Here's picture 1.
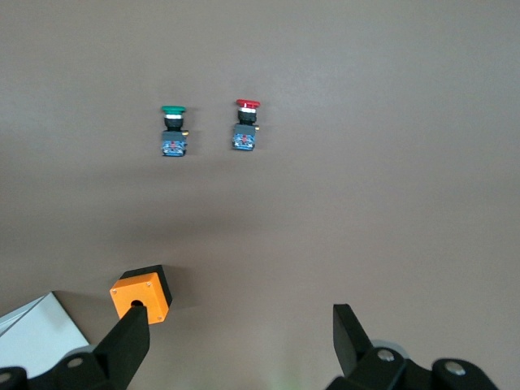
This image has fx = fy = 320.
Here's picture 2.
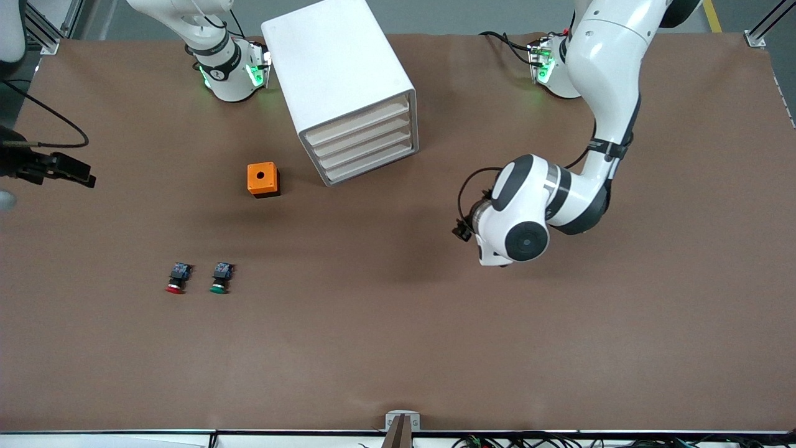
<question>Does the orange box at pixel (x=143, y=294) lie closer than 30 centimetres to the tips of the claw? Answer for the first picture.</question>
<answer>No.</answer>
